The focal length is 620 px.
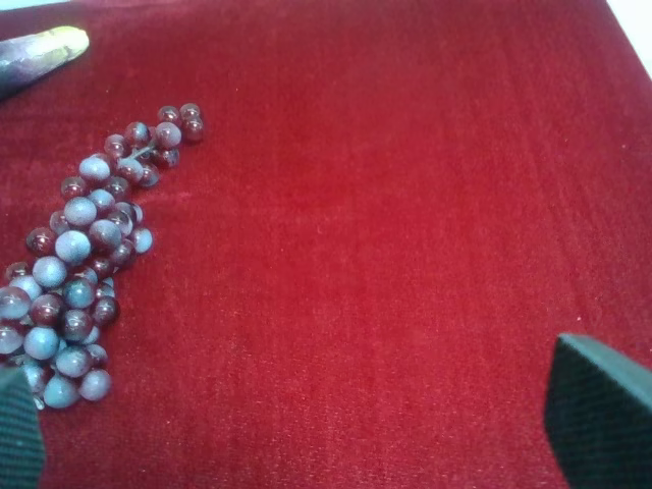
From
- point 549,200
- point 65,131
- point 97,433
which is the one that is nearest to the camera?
point 97,433

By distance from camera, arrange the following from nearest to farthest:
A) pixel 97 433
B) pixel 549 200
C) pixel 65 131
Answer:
pixel 97 433 → pixel 549 200 → pixel 65 131

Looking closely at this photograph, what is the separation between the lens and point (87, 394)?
362 millimetres

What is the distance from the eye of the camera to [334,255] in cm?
42.7

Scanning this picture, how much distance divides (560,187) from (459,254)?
0.09 meters

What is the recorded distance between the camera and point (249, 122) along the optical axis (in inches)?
19.72

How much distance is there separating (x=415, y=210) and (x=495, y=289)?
8.2 centimetres

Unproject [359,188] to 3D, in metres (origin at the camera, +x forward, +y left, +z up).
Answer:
(0.458, -0.020, 0.050)

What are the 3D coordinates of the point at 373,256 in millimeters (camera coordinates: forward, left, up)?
(425, -28, 1)

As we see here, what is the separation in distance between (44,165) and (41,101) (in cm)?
7.4

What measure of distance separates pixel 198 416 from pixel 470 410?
6.27 inches

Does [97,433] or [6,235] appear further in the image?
[6,235]

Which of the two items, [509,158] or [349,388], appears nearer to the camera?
[349,388]

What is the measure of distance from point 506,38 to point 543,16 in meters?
0.04

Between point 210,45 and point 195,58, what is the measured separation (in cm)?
2.0

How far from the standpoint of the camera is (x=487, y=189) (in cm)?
45.2

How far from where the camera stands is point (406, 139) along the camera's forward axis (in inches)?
19.01

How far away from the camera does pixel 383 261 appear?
0.42m

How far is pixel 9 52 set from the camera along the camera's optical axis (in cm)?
51.2

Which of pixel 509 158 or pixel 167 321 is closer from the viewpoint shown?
pixel 167 321

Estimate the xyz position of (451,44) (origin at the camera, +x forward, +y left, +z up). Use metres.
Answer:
(0.541, -0.103, 0.183)

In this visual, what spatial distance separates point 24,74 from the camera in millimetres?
519

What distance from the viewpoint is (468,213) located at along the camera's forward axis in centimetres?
44.1
